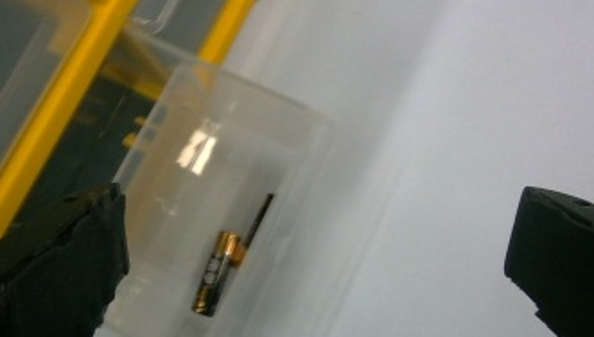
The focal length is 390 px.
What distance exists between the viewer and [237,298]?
15.1 cm

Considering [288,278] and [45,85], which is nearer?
[45,85]

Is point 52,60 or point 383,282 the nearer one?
point 52,60

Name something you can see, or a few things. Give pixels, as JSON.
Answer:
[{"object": "clear drawer", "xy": [214, 246]}]

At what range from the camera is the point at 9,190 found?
14.9cm

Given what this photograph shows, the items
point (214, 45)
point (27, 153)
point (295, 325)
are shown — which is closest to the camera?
point (27, 153)

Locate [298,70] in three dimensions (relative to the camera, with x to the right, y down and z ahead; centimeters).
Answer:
(0.1, -6.9, 28.2)

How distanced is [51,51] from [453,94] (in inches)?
9.31

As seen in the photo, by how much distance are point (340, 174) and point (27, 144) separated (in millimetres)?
176

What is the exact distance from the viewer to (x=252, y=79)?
28.2 centimetres

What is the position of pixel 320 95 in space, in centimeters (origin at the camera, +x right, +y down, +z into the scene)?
(1.6, -5.1, 27.6)

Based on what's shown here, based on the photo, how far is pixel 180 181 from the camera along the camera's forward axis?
0.266 m

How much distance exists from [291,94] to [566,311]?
8.81 inches

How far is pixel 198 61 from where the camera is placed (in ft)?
0.567

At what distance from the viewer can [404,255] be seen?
0.247 meters

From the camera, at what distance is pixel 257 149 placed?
0.268 metres

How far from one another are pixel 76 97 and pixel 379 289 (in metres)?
0.197

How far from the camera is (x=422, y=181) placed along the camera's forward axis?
258 mm
